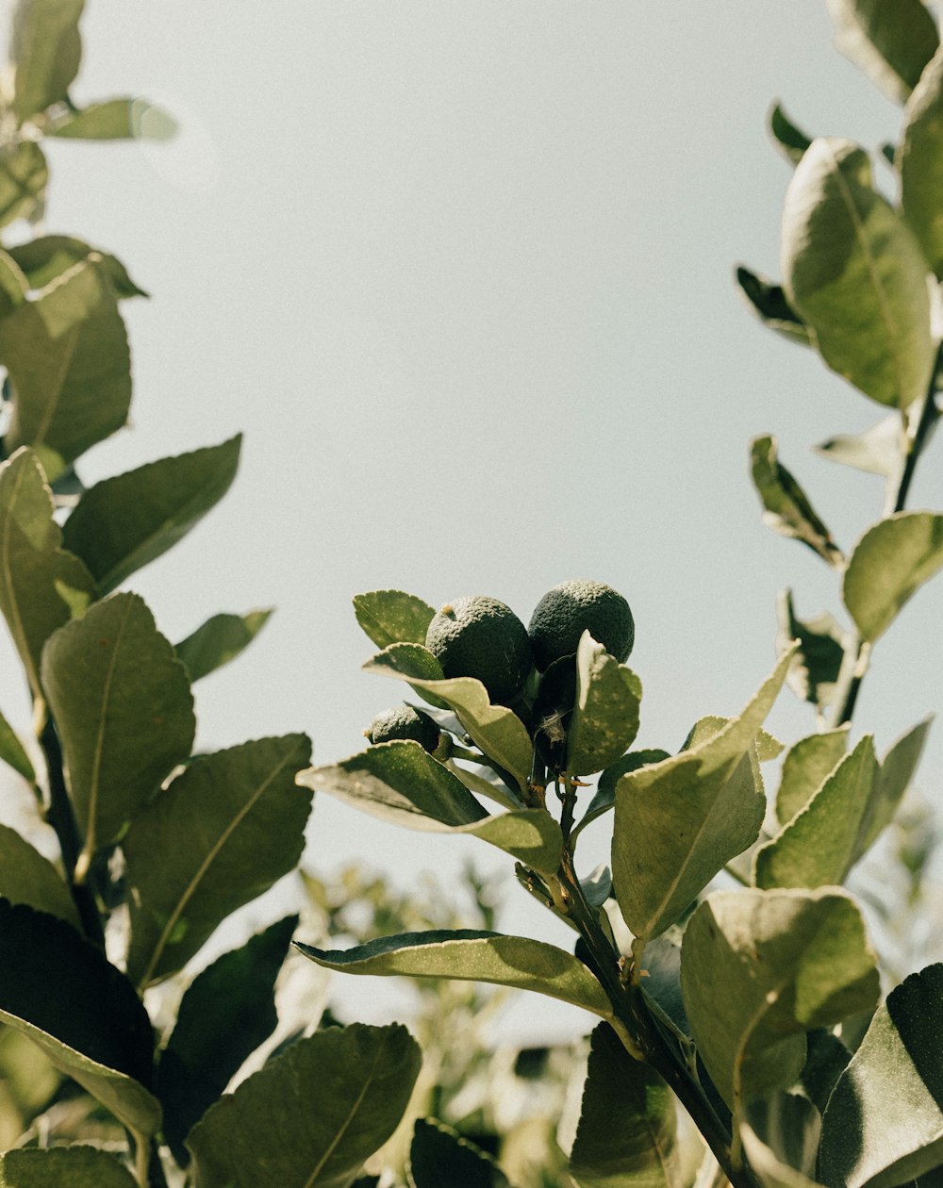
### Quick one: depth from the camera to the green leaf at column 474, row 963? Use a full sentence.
The camera sees the green leaf at column 474, row 963 at a depth of 40.2 cm.

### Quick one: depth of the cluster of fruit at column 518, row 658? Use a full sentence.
The camera sees the cluster of fruit at column 518, row 658 at a depth of 43.9 cm.

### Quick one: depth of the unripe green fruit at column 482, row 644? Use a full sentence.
The camera sees the unripe green fruit at column 482, row 644 at a depth of 42.6 cm.

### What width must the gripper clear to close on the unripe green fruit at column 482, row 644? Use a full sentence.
The estimated width of the unripe green fruit at column 482, row 644 is 3.2 cm.

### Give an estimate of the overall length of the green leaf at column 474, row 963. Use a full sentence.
The real-world length of the green leaf at column 474, row 963 comes to approximately 8.4 cm.

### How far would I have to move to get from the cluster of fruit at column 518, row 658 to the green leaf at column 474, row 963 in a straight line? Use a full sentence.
The 3D distance between the cluster of fruit at column 518, row 658 and the green leaf at column 474, row 963 comes to 9.1 cm.

